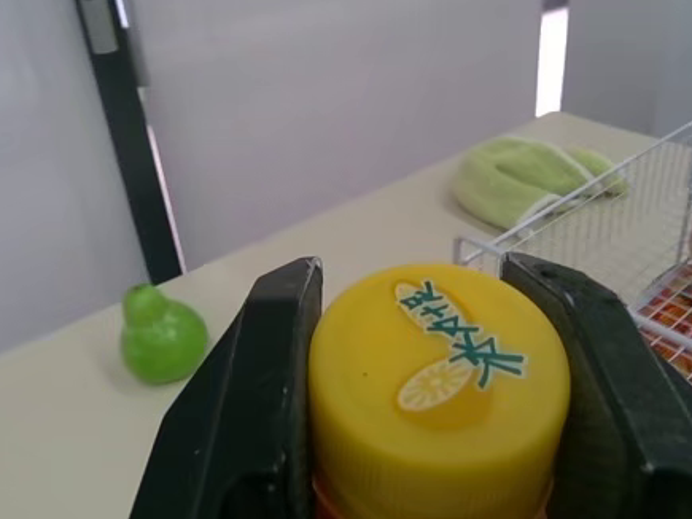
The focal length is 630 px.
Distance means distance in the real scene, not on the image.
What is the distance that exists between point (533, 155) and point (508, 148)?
0.034 metres

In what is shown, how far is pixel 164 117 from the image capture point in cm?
76.5

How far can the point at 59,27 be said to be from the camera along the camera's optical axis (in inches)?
25.67

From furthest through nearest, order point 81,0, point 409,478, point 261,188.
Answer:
point 261,188, point 81,0, point 409,478

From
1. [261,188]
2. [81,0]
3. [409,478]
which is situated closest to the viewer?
[409,478]

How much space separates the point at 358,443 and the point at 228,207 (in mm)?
825

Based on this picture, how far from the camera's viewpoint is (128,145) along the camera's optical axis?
0.738 meters

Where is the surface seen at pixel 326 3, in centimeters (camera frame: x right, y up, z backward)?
(-2.6, 34.9, -82.8)

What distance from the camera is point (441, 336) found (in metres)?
0.075

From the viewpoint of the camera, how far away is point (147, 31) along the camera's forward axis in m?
0.709

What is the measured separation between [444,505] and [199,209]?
2.666 ft

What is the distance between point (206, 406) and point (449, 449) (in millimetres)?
25

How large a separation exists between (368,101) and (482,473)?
2.980 feet

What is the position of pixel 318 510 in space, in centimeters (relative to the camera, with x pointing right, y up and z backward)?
(-0.3, -3.0, -7.7)

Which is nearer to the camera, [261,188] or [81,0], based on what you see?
[81,0]

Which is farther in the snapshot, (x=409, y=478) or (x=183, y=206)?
(x=183, y=206)

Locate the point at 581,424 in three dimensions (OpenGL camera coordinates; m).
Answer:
(0.026, -0.018, -0.068)

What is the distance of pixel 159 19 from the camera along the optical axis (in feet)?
2.338

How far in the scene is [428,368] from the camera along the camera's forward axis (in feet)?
0.236

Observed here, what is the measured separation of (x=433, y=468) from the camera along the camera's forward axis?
0.064m

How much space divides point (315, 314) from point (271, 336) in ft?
0.050

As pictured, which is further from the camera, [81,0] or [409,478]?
[81,0]

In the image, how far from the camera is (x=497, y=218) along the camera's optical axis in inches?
27.57
